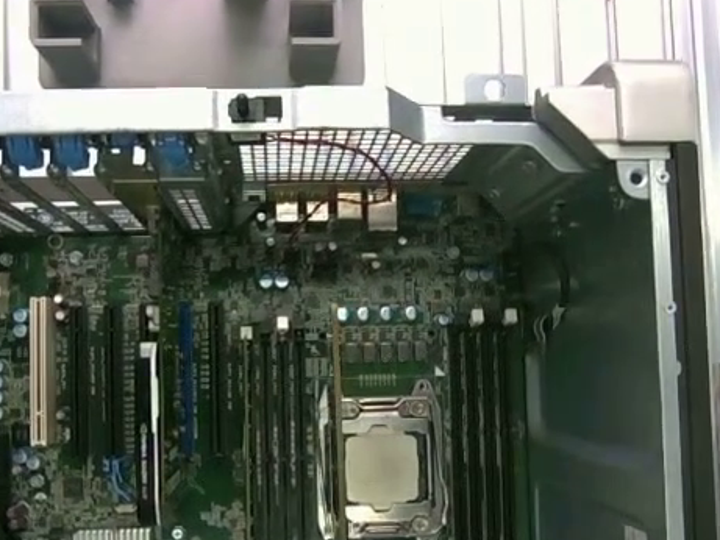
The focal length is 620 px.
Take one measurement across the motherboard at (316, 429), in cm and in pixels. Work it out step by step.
Physical size ≈ 30.5 cm
Endpoints: (11, 459), (522, 410)
Size in pixels = √((522 - 11)² + (459 - 410)²) = 513 px
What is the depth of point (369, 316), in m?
0.376
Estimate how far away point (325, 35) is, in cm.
37.6
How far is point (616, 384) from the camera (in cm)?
27.5
